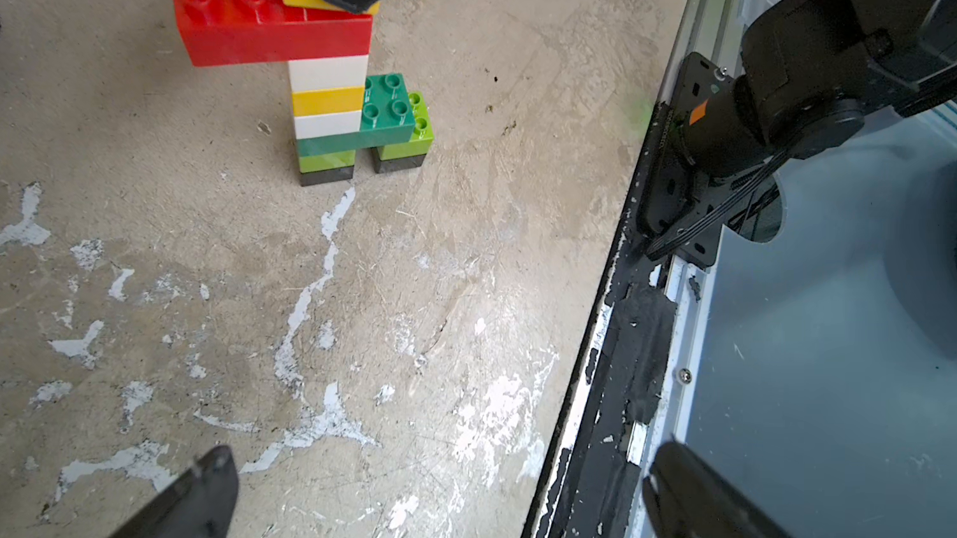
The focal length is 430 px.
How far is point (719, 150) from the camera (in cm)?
33.6
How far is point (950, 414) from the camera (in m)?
0.398
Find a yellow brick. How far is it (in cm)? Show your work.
Pixel: (336, 100)
Endpoints: (292, 104), (363, 98)
Size in the image = √((363 - 292)² + (104 - 98)²) = 71 px
True size ≈ 3.0 cm
Depth = focal length × true size / size in the image = 430 × 3.0 / 71 = 18.2 cm
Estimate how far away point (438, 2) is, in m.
0.346
